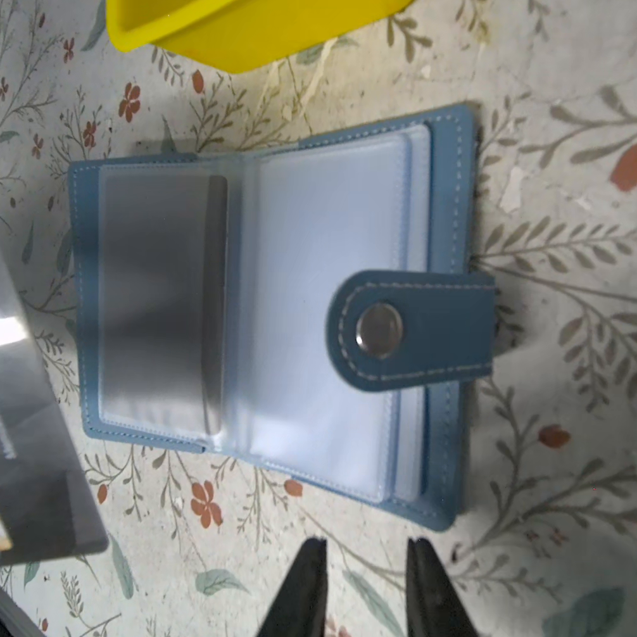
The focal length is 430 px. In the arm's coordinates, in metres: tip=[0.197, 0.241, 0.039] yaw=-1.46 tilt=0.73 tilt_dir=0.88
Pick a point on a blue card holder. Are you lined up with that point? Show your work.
Blue card holder: pixel (348, 205)
Spot straight below the gripper: (419, 525)
Gap right in the image ≈ -0.019 m
Gap up in the image ≈ 0.083 m
Image right, in the arm's axes = (cos(yaw), sin(yaw)) = (cos(-1.46), sin(-1.46)) = (0.111, -0.994)
Image up, in the arm's axes = (-sin(yaw), cos(yaw)) = (0.994, 0.111)
Move = gap right × image right + gap up × image up = -0.019 × (0.111, -0.994) + 0.083 × (0.994, 0.111) = (0.080, 0.028) m
Target = tip + move = (0.197, 0.241) + (0.080, 0.028) = (0.277, 0.269) m
Length of the move = √(0.080² + 0.028²) = 0.085 m
Lined up (within 0.02 m)? 0.085 ≥ 0.02, so no
